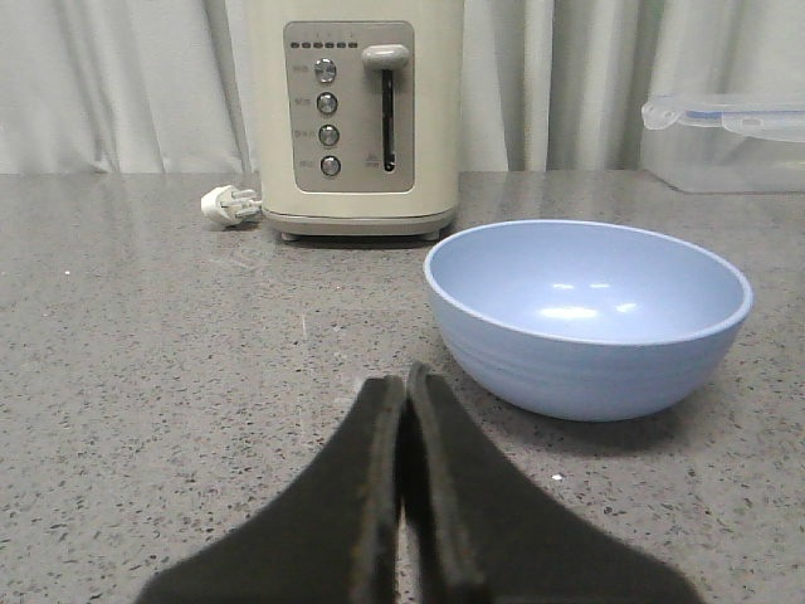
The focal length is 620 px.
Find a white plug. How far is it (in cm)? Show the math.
Pixel: (229, 203)
Opposite edges: (231, 185), (231, 227)
Span in pixels = 227 - 185 = 42 px
Physical span ≈ 3.4 cm
Distance from the camera = focal length × physical span / span in pixels = 620 × 3.4 / 42 = 50.2 cm
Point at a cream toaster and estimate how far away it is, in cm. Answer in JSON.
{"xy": [355, 113], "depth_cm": 40.8}
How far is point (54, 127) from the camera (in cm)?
67.3
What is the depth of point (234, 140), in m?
0.674
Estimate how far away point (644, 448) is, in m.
0.244
